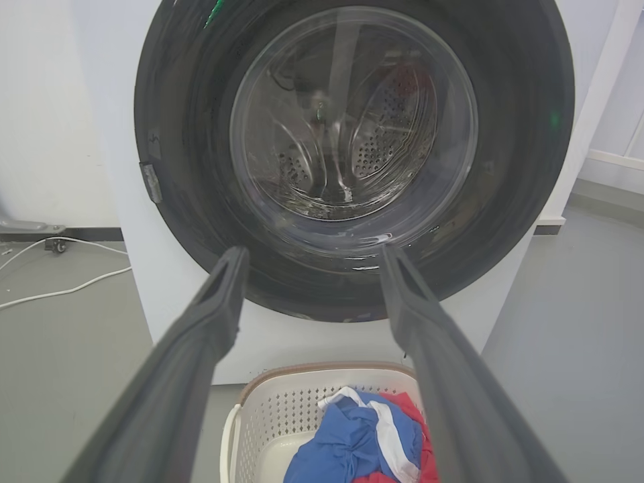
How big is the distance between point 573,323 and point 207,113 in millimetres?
984

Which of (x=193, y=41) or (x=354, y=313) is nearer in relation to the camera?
(x=193, y=41)

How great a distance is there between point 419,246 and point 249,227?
0.234 metres

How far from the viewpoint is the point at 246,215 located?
43.8 cm

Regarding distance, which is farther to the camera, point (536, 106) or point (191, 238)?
point (191, 238)

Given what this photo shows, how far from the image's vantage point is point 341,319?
486mm

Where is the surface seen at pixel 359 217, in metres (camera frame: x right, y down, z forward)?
(0.057, -0.037, 0.509)

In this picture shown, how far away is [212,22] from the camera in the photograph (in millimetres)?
301

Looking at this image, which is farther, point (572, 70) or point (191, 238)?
point (191, 238)

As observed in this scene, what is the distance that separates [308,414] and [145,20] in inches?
23.12

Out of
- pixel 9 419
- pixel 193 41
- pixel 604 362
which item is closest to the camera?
pixel 193 41

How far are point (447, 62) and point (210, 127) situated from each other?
0.276m

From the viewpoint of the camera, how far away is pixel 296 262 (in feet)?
1.506

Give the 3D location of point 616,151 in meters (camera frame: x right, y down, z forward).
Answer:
(1.417, -0.434, 1.494)

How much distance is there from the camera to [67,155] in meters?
0.930

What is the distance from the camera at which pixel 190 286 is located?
493mm

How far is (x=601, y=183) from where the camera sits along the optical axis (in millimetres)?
1589

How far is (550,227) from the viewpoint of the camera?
1.224m

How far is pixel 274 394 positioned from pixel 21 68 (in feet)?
3.318

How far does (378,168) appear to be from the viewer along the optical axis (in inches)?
18.67

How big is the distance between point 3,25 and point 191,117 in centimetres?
83.8

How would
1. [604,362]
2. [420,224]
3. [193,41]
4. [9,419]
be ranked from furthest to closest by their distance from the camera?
[604,362]
[9,419]
[420,224]
[193,41]

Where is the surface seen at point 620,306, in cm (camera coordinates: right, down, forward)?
(84.4, 18.5, 89.0)
